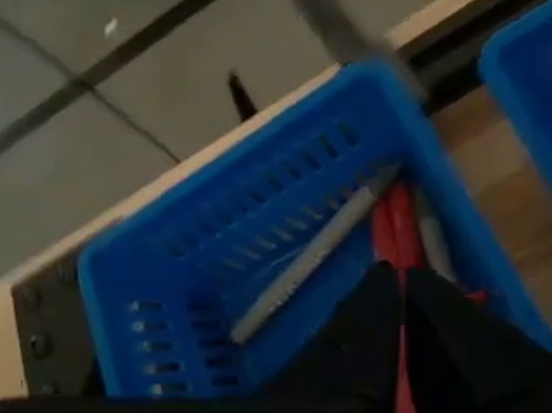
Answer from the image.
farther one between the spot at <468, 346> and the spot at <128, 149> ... the spot at <128, 149>
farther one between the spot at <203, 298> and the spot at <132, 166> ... the spot at <132, 166>
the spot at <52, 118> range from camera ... 5.4 feet
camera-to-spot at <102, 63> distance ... 5.3 feet
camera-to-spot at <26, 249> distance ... 5.2 feet
